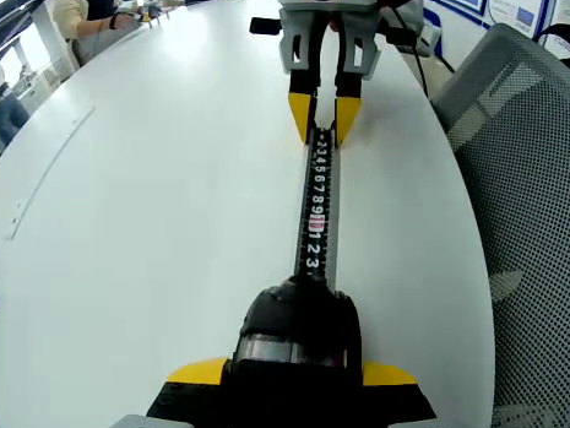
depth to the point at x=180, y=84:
363 millimetres
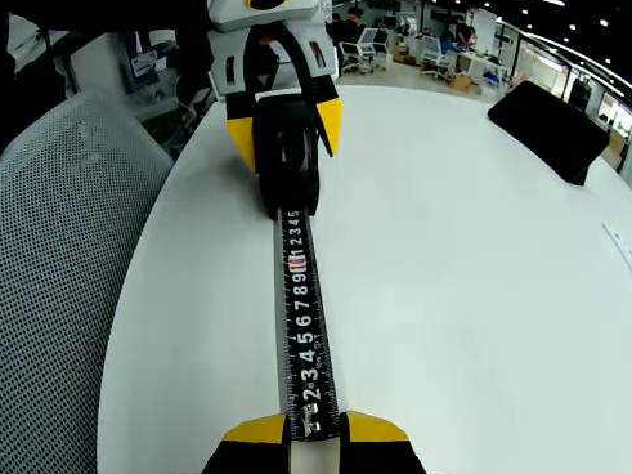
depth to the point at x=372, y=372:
125 millimetres
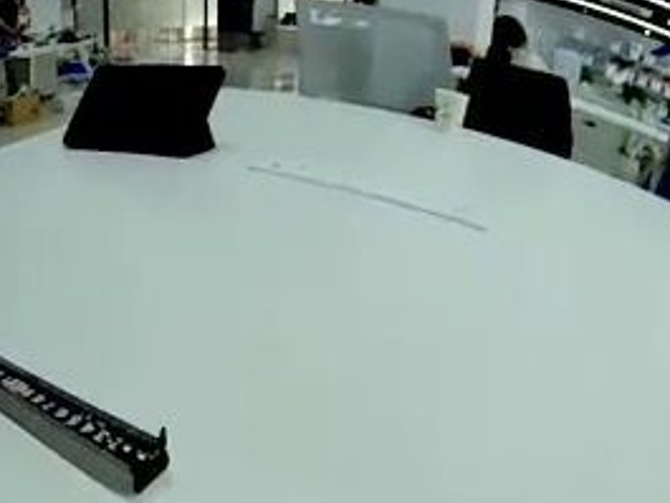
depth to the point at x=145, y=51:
4668 millimetres
